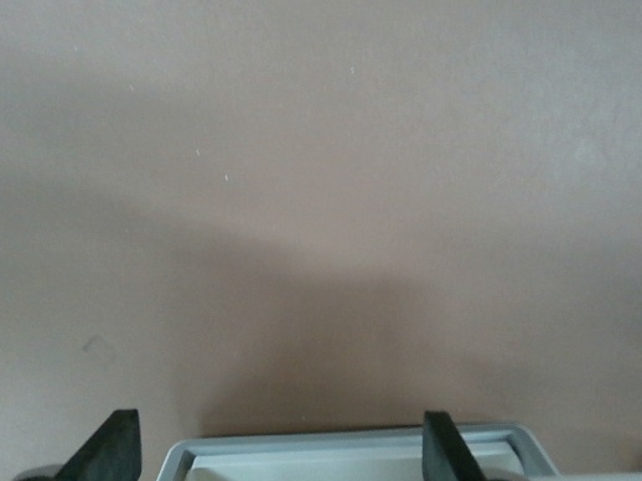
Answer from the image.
> How far away does pixel column 345, row 105 sit from the point where this was shot?
31.8 cm
> What is the depth value of pixel column 315, row 296?
35.5 cm
> Estimate the real-world distance between pixel column 345, row 105 and pixel column 315, row 296.
13.7 cm
> Find out if pixel column 42, row 363 is farther than 20 cm from the camera
True or false?
true
> If you stretched a string from pixel column 16, row 139 straight to pixel column 590, row 370, how long would it be?
45.2 cm
> what is distance of pixel column 277, row 352 to the camera
36.9 cm
